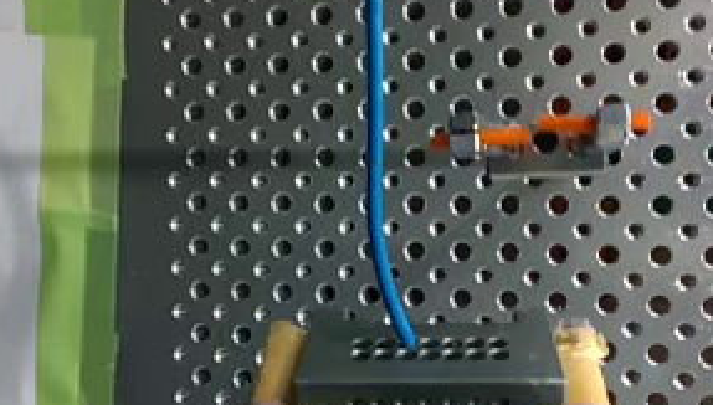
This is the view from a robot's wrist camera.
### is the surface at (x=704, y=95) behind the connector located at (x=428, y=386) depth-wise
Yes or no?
Yes.

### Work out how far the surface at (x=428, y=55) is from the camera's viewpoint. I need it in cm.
31.3cm.

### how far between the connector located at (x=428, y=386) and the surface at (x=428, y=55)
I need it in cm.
21.5cm.

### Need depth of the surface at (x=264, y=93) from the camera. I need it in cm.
33.4cm.

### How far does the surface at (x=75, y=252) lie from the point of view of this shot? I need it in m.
0.364m.

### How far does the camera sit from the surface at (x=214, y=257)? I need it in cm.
34.3cm.

